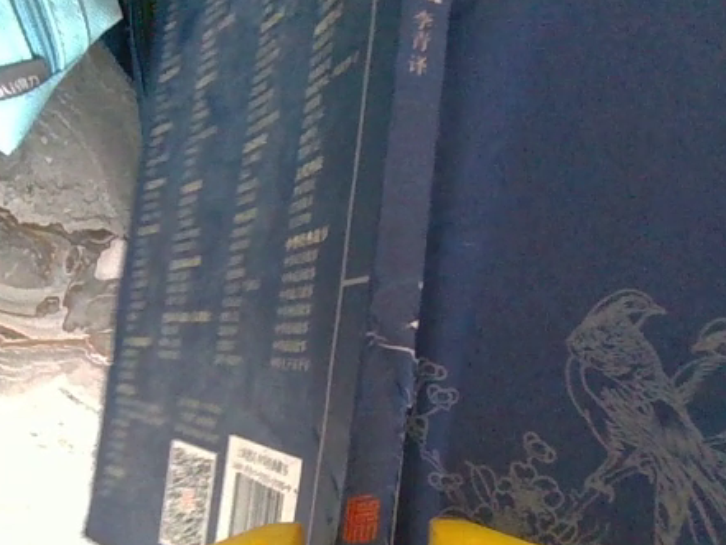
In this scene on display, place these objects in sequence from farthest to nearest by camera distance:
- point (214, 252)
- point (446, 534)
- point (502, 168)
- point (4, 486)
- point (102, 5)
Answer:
point (4, 486), point (102, 5), point (214, 252), point (502, 168), point (446, 534)

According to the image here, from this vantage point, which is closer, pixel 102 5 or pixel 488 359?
pixel 488 359

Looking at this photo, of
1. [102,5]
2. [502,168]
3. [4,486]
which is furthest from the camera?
[4,486]

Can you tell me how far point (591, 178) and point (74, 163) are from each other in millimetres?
206

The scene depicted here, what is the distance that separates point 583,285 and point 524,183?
0.019 metres

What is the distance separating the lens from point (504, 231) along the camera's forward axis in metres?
0.103

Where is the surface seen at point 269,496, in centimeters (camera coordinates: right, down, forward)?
(-1.6, 3.9, 11.1)

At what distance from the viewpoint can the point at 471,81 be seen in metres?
0.106

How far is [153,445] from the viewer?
6.26 inches

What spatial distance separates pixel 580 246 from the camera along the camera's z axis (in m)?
0.100

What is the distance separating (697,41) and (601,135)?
0.060ft

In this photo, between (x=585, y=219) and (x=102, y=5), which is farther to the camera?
(x=102, y=5)

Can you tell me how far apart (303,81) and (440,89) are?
0.120ft

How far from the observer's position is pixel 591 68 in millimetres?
102

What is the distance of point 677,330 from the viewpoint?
9.3cm

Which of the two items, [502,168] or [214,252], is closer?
[502,168]

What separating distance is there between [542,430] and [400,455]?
22mm

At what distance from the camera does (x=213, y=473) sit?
0.428 ft

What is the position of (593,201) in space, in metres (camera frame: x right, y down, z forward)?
(0.035, -0.011, 0.100)

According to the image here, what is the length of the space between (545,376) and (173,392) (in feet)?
0.315

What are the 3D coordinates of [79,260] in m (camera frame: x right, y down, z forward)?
(-0.109, -0.004, 0.247)

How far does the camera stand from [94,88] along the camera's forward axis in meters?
0.251

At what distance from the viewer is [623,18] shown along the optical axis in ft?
0.332
